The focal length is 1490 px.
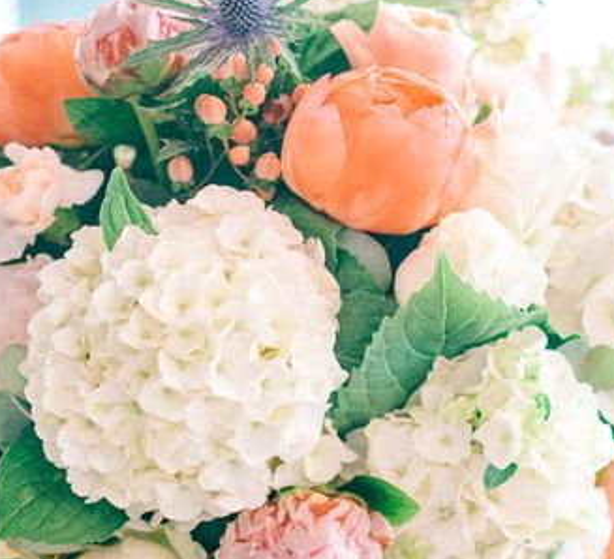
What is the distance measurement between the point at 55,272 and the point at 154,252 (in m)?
0.05

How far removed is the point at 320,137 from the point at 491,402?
0.14m

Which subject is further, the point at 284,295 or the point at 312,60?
the point at 312,60

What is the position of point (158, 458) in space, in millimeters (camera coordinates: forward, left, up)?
(632, 63, -76)

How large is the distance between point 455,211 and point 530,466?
5.0 inches

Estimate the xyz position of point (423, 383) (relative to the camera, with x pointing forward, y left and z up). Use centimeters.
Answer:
(69, -5, -5)

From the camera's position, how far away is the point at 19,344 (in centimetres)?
70

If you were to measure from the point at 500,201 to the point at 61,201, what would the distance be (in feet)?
0.68

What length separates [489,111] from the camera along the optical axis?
0.76 m

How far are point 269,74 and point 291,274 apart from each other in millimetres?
96

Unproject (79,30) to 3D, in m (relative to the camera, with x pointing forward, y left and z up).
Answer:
(0.74, 0.11, 0.12)

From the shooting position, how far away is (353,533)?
641 millimetres

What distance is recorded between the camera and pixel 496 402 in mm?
657

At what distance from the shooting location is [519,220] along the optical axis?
0.71 meters

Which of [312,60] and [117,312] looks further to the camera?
[312,60]

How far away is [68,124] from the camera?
0.74 m

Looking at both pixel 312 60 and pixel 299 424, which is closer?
pixel 299 424

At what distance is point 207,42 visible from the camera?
2.17 ft

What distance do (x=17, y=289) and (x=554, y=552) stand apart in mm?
281

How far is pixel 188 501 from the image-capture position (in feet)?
2.12

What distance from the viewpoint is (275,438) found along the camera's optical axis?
2.09 ft
